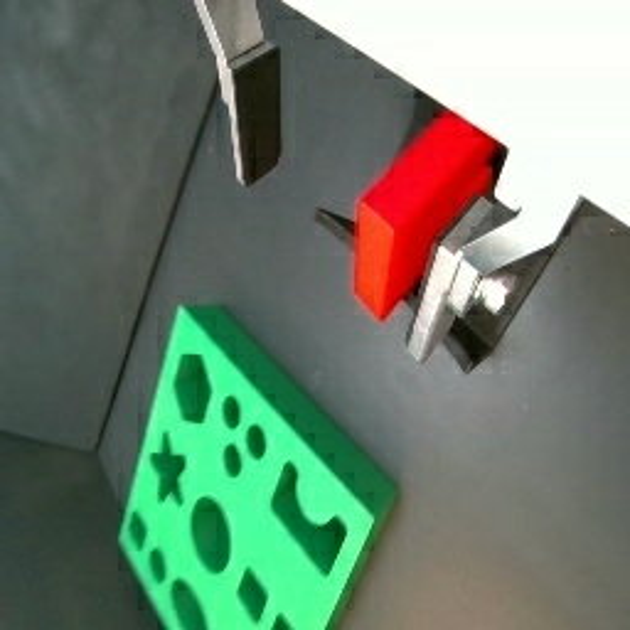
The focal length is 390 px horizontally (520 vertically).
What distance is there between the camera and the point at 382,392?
311 mm

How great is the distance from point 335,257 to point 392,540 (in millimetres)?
180

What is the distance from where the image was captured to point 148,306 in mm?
476

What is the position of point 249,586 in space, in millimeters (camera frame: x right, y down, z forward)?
(-52, 182, 344)

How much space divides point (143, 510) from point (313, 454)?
228 mm

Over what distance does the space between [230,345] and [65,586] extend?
1.028 ft

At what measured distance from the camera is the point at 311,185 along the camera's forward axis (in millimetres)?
344

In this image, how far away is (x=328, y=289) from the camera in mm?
337

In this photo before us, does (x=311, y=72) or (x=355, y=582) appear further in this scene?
(x=311, y=72)

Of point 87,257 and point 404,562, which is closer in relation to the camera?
point 404,562

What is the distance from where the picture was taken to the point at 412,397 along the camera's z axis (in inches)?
11.70

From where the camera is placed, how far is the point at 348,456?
307 mm

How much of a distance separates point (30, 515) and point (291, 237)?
1.380 ft

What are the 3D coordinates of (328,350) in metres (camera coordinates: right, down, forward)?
(0.018, 0.022, 0.338)

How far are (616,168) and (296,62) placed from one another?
0.334 metres

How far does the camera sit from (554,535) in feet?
0.809

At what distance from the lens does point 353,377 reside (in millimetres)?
324

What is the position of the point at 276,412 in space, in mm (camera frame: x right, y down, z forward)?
(-25, 56, 308)

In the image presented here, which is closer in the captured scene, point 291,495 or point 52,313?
point 291,495

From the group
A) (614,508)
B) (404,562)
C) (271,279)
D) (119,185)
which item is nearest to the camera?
(614,508)

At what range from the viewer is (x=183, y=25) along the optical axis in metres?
0.373

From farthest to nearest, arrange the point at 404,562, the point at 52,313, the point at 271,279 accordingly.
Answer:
the point at 52,313, the point at 271,279, the point at 404,562

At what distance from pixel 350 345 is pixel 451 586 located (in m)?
0.155
